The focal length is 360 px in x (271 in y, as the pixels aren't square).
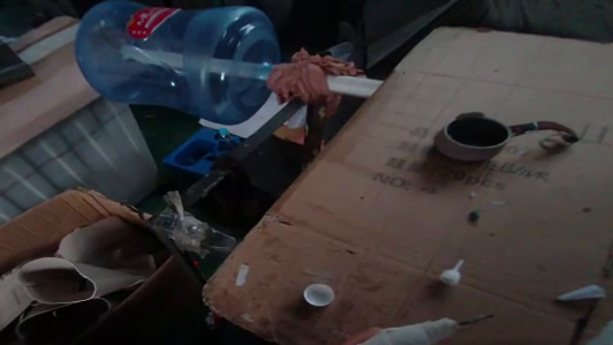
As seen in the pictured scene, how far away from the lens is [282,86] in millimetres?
710

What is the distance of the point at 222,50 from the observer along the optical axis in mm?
669

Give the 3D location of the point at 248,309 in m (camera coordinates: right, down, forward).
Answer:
(-0.059, 0.195, 0.361)

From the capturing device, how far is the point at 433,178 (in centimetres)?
49.9

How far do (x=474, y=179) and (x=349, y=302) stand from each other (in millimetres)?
253

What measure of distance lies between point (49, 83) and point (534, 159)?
108.1 centimetres

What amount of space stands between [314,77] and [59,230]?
861 millimetres

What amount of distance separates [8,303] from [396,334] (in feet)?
3.046

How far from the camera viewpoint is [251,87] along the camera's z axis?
2.432 feet

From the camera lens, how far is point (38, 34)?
3.708 ft

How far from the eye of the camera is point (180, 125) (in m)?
1.689

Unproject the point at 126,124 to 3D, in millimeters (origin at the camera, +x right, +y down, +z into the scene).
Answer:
(-550, -200, 1094)

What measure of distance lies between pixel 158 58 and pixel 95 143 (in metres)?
0.493

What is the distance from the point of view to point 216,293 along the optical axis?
0.374 meters

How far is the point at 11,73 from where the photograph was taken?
97.9 cm

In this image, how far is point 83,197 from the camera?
892mm

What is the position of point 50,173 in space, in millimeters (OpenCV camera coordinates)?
(-705, -12, 908)
